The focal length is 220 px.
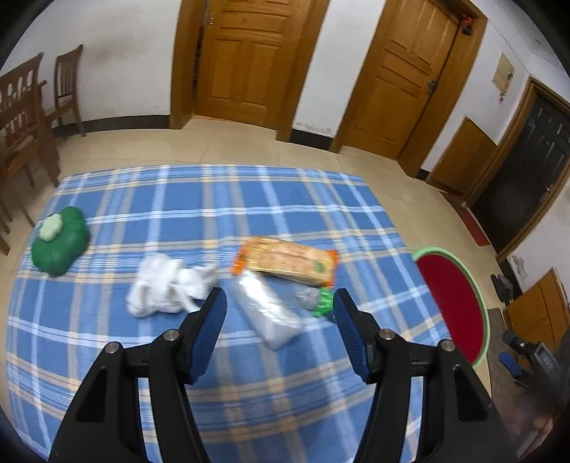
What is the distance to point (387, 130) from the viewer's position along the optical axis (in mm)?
1788

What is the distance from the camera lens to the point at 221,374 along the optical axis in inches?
5.78

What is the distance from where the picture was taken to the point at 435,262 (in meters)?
0.348

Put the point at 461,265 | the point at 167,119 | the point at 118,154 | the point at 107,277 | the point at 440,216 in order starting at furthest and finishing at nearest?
the point at 440,216
the point at 167,119
the point at 118,154
the point at 461,265
the point at 107,277

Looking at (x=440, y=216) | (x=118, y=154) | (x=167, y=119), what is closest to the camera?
(x=118, y=154)

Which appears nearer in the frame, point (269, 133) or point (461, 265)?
point (461, 265)

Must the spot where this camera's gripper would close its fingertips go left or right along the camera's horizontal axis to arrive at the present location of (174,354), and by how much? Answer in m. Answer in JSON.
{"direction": "left", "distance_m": 0.039}

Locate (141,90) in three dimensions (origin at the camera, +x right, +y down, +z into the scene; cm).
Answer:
(-111.2, -114.7, 116.8)

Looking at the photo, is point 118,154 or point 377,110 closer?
point 118,154

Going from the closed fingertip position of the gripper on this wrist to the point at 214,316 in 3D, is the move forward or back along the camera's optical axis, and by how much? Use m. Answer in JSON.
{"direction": "back", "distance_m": 0.035}

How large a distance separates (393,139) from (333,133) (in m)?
0.767

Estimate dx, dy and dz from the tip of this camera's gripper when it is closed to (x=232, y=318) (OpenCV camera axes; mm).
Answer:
(-44, 39, 51)

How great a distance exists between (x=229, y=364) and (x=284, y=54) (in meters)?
1.851

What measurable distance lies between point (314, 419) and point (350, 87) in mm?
1764

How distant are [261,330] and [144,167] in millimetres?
295

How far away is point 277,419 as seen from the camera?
0.426 feet

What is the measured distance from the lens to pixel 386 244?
0.289 m

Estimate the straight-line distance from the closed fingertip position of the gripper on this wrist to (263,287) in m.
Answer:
0.047

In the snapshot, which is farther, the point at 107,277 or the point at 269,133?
the point at 269,133

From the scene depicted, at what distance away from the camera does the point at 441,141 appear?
1556mm

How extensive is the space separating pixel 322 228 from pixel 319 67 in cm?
148.4

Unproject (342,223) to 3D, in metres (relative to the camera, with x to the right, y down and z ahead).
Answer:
(0.083, -0.017, 0.293)

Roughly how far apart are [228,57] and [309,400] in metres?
2.014

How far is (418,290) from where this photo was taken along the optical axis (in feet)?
0.804

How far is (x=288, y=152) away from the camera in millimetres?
1545

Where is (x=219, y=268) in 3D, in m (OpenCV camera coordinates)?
(-0.063, 0.033, 0.211)

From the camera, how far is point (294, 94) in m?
1.352
